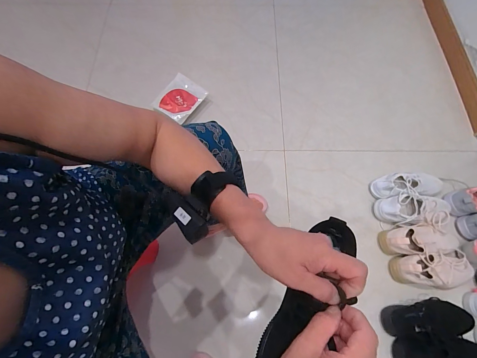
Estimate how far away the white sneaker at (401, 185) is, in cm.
87.4
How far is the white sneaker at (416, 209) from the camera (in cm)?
83.2
